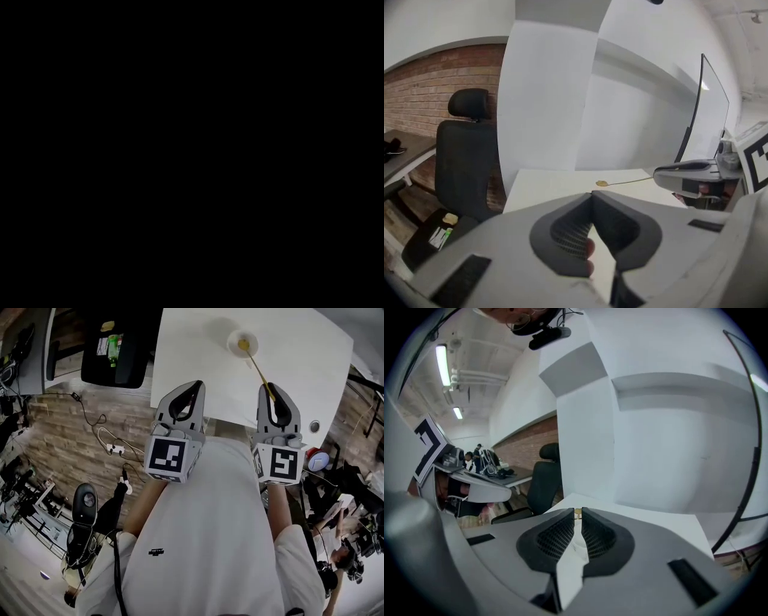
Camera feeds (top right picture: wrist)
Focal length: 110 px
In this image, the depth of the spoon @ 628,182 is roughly 22.0 inches.
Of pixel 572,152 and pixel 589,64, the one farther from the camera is pixel 572,152.
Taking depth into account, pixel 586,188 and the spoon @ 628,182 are 9.5 inches apart.
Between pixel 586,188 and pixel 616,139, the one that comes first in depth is pixel 586,188.
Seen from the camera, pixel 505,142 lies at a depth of 19.0 inches.
